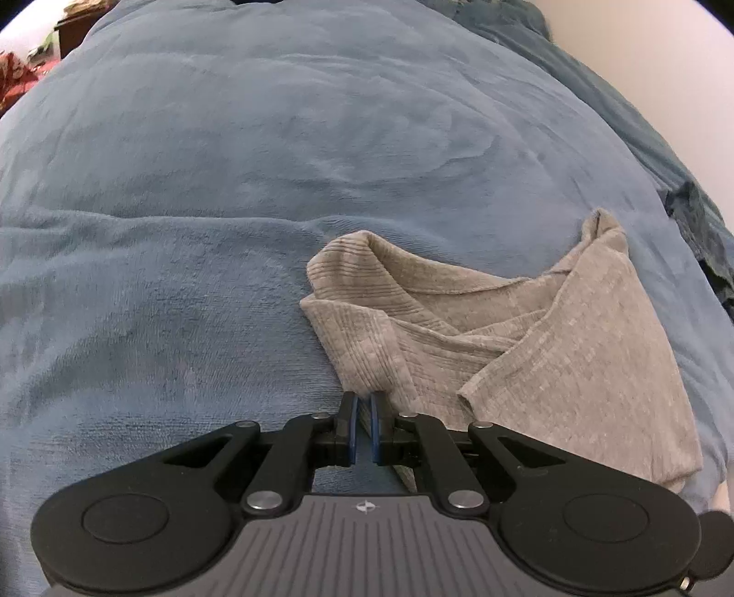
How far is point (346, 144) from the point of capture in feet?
0.749

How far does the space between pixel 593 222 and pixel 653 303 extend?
0.308 feet

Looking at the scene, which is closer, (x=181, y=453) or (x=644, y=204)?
(x=181, y=453)

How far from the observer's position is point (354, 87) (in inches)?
10.82

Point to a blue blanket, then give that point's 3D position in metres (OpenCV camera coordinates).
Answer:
(230, 184), at (-0.081, -0.081, 0.180)

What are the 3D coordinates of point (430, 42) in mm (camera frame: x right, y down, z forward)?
(95, -420, 382)

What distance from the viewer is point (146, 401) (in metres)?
0.109

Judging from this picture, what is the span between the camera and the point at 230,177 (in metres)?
0.183

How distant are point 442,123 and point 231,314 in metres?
0.256

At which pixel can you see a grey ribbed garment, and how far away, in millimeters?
(503, 331), 170 millimeters

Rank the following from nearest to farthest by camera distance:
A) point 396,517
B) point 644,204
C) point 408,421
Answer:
point 396,517 → point 408,421 → point 644,204

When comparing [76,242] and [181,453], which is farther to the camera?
[76,242]

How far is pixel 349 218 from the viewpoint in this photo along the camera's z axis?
0.196 meters

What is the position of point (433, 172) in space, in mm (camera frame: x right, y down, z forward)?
(49, -111, 236)

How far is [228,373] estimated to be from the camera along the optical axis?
12.9 centimetres

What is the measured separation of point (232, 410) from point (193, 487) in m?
0.063

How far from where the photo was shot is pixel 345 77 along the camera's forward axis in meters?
0.283

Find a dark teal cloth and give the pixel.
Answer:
(697, 216)

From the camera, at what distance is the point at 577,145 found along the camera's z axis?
1.056 ft

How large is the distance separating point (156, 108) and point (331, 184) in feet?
0.531
